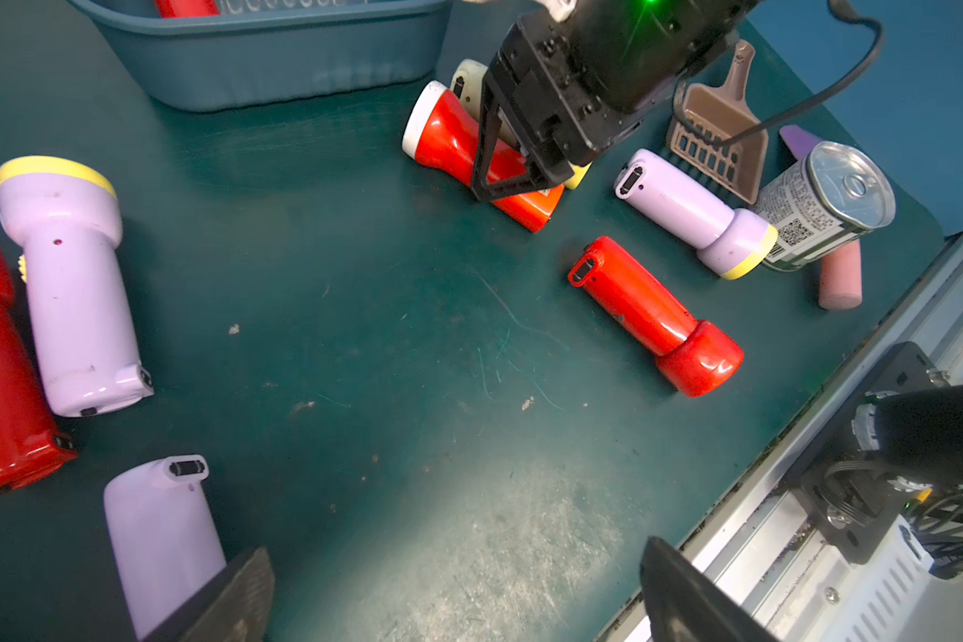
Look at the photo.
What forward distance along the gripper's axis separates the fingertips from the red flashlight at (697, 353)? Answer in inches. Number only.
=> 5.5
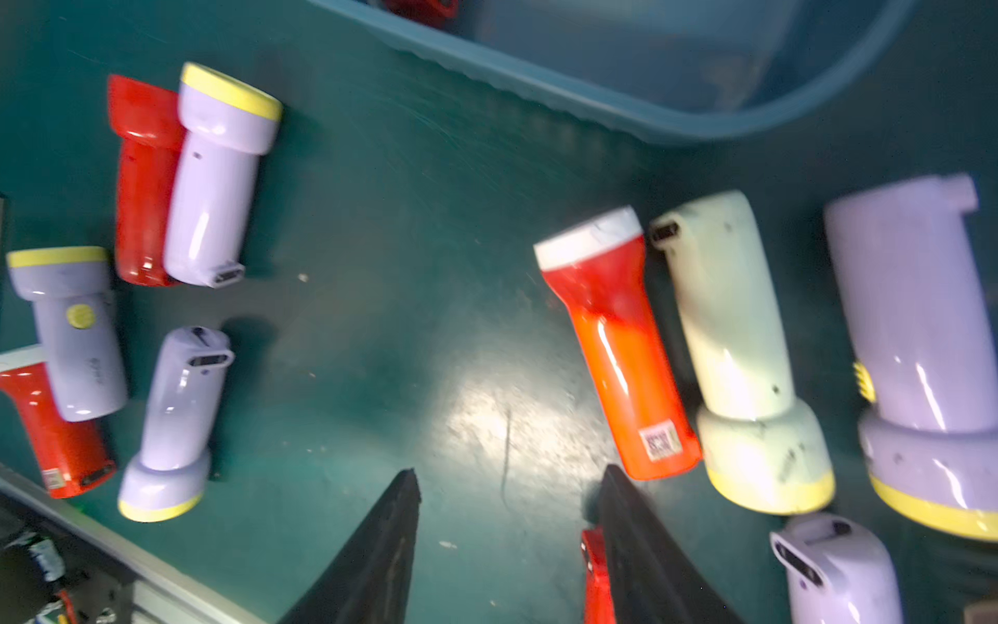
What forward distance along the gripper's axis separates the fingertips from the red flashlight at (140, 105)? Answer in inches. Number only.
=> 6.5
